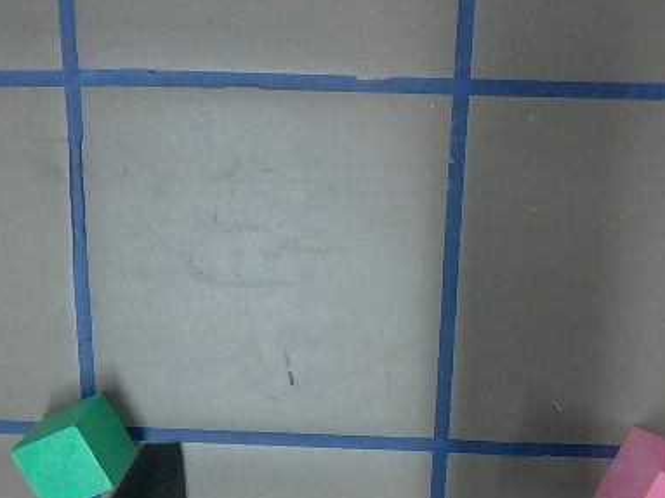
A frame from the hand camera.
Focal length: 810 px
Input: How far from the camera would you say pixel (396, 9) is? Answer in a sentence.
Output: It's roughly 19.0 inches from the lens.
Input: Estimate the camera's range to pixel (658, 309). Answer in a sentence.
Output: The depth is 20.0 inches.
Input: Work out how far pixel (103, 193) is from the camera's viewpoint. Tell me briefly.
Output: Somewhere near 20.7 inches.
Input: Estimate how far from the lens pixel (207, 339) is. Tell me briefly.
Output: About 21.3 inches from the camera.
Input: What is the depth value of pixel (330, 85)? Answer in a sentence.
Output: The depth is 19.5 inches.
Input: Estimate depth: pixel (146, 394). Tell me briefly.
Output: Roughly 21.8 inches from the viewpoint.
